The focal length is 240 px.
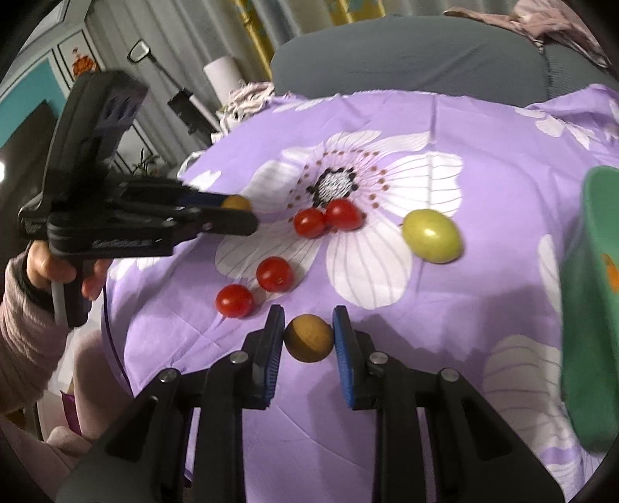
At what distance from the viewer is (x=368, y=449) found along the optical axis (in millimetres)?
86

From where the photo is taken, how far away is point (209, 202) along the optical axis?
17.1 cm

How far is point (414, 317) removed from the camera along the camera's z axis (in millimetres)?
132

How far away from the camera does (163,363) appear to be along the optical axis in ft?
0.47

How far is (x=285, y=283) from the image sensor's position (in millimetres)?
172

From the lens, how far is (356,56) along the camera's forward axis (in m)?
0.43

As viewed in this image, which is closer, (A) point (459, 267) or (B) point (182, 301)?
(A) point (459, 267)

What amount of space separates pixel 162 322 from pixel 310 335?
147mm

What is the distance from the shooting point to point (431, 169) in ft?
0.58

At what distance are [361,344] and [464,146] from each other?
23.8 cm

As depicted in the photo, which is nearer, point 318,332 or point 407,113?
point 318,332

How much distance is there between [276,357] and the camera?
90 mm

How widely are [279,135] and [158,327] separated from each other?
0.37 m

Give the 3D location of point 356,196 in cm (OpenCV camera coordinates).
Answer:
(4.2, -5.2, 21.1)

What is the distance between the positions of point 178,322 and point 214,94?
1.53 m

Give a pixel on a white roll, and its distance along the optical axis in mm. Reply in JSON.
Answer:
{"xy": [223, 77], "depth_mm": 881}

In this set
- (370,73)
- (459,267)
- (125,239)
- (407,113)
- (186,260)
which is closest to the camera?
(125,239)

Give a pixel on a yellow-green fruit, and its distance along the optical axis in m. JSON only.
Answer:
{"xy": [432, 236], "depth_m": 0.138}

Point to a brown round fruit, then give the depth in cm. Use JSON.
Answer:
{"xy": [310, 339], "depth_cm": 10.9}

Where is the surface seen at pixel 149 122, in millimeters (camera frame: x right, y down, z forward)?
(-1515, -1230, 1597)
